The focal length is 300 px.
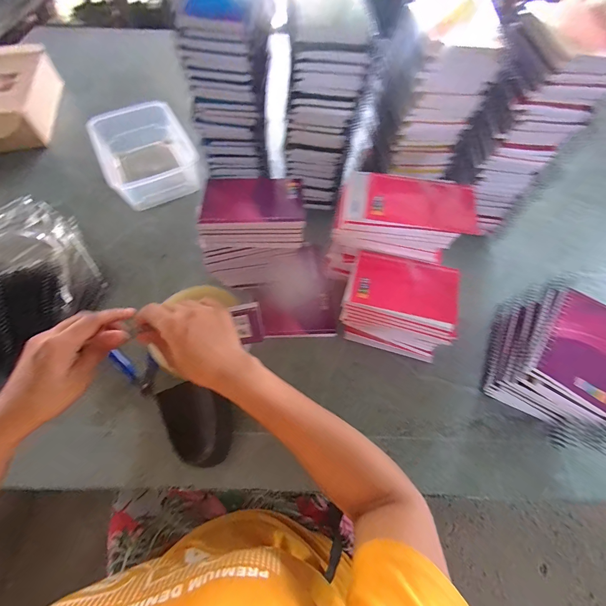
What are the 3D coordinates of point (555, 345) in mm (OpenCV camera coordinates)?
(277, 46, 326)

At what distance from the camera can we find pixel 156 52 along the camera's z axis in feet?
2.944

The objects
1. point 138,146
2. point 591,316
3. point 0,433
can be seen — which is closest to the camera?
point 0,433

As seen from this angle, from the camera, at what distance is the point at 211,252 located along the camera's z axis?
40.7cm

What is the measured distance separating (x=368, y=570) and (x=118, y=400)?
36.9cm

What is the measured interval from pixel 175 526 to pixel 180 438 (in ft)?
0.702

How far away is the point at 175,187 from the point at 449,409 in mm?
608

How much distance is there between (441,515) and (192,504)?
95.2 cm

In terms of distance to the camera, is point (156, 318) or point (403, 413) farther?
point (403, 413)

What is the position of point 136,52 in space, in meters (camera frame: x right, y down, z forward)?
(-0.481, -0.726, 0.857)

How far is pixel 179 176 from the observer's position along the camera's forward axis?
0.567 meters

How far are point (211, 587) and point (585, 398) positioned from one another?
385 mm

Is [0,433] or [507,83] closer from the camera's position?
[0,433]

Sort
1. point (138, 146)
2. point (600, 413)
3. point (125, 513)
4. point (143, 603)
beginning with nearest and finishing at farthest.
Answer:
point (143, 603)
point (600, 413)
point (125, 513)
point (138, 146)

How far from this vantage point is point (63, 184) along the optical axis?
77.2cm

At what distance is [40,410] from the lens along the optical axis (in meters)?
0.265

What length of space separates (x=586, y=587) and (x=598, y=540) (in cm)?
15.7

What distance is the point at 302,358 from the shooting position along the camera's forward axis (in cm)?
43.6

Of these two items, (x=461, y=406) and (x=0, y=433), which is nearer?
(x=0, y=433)

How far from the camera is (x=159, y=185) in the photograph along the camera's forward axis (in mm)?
555

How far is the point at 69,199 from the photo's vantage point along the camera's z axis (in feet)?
2.650

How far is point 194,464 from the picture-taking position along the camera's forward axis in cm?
36.9

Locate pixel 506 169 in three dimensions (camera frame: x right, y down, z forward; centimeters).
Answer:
(30.7, -20.2, 44.7)
